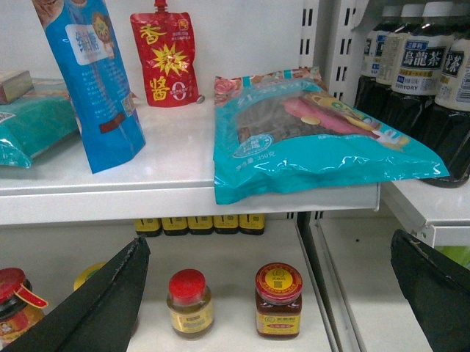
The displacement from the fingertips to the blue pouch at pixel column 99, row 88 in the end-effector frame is 14cm left, 0cm up and 22cm forward.
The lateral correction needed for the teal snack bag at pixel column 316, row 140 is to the right.
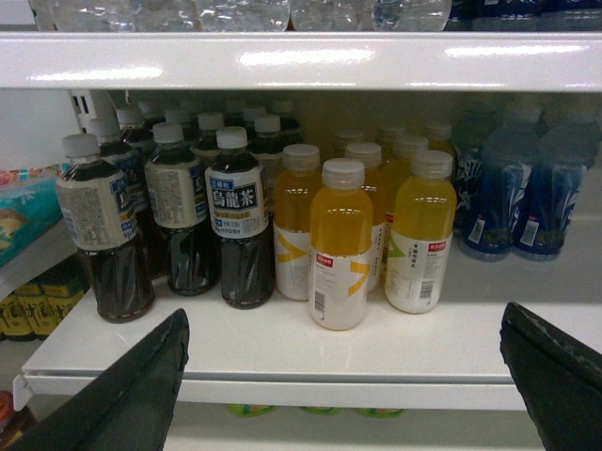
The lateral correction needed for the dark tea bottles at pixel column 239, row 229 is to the left.
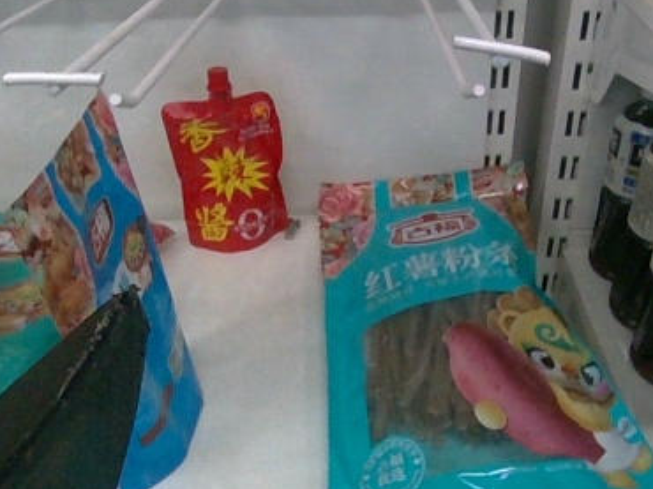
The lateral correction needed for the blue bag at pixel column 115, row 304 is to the left.
